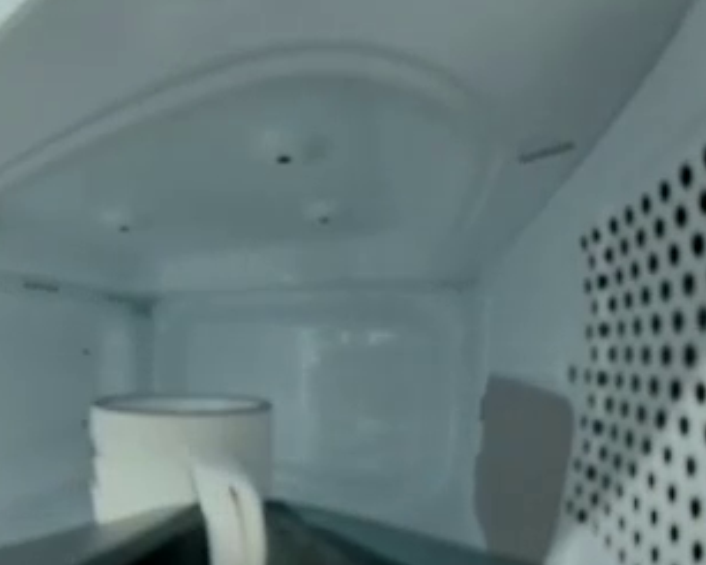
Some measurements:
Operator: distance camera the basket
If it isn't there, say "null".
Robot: null
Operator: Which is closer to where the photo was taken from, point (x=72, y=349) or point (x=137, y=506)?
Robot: point (x=137, y=506)
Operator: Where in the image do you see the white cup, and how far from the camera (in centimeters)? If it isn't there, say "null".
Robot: (x=176, y=441), 9.5 centimeters
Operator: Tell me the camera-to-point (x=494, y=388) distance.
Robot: 17.1 centimeters
